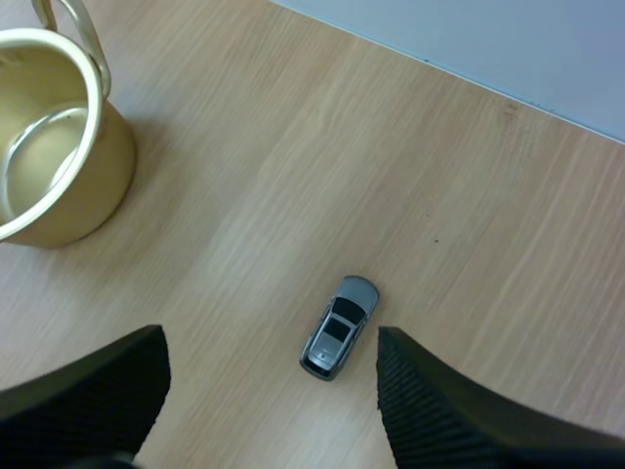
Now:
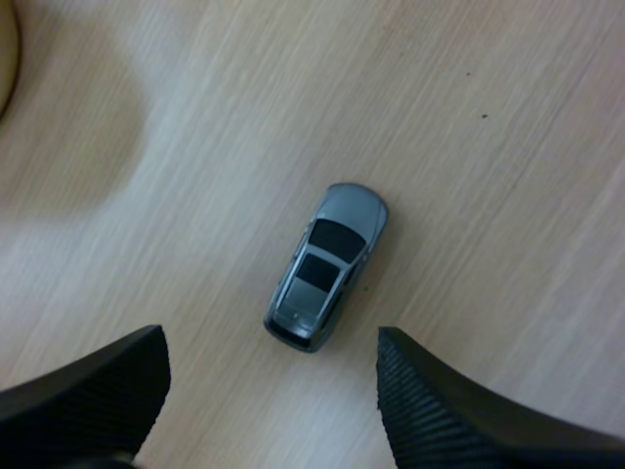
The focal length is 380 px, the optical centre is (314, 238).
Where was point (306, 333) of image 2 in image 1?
[327, 367]
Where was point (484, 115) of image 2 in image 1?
[436, 241]
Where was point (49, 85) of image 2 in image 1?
[152, 192]
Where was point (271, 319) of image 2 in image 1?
[306, 358]
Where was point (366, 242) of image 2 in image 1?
[365, 313]
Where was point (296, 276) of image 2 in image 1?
[324, 330]
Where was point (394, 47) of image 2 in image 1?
[384, 195]
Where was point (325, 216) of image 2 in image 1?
[342, 295]
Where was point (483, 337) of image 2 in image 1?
hidden
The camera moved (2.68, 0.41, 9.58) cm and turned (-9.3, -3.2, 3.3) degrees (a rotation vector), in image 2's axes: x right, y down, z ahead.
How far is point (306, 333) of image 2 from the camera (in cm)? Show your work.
Same point in image 1: (327, 367)
Lens distortion: small
With the camera's turn undone = (327, 367) rotated by (9.3, 3.2, -3.3) degrees = (353, 300)
Shift in x = 353 - 306 = 47 px
Pixels from centre = 353 - 314 = 39 px
Depth = (focal length · move right - pixels from centre · move ahead) / shift = (380 · 2.68 - 39 · 9.58) / 47 = (1018.4 - 373.62) / 47 = 644.78 / 47 = 13.7 cm
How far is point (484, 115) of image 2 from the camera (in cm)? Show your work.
Same point in image 1: (436, 241)
Lens distortion: small
With the camera's turn undone = (436, 241) rotated by (9.3, 3.2, -3.3) degrees = (460, 170)
Shift in y = 170 - 115 = 55 px
Pixels from centre = 170 - 238 = -68 px
Depth = (focal length · move down - pixels from centre · move ahead) / shift = (380 · 0.41 - (-68) · 9.58) / 55 = (155.8 - (-651.44)) / 55 = 807.24 / 55 = 14.7 cm
